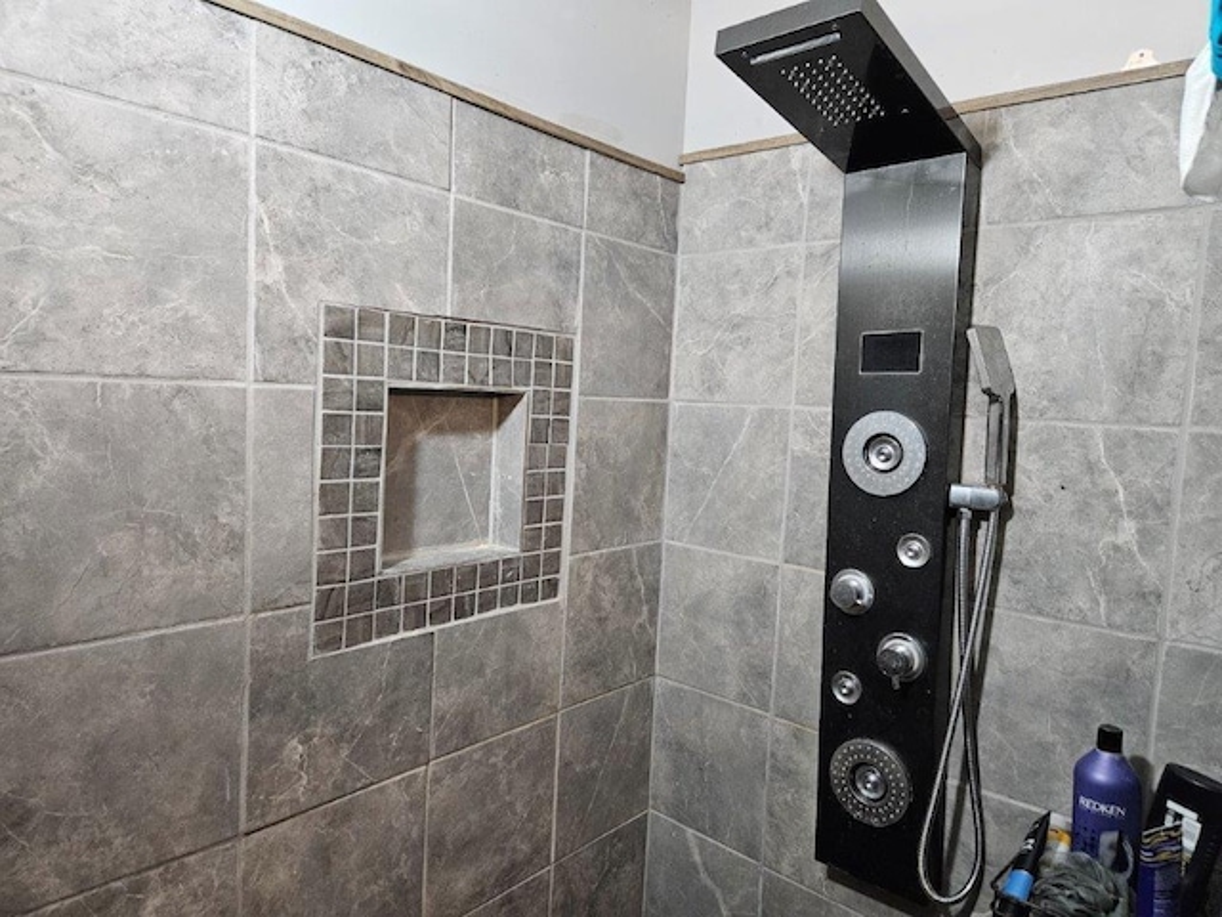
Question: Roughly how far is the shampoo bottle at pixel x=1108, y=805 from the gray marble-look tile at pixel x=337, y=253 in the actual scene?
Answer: 1.31 m

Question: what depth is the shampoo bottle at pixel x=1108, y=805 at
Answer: 1.24 m

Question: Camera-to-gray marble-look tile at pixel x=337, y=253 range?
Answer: 1.28 m

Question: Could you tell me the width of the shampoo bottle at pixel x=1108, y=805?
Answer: 0.09 m

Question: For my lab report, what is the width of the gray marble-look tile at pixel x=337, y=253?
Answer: 0.30 m

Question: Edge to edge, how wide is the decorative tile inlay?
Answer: 0.49 m

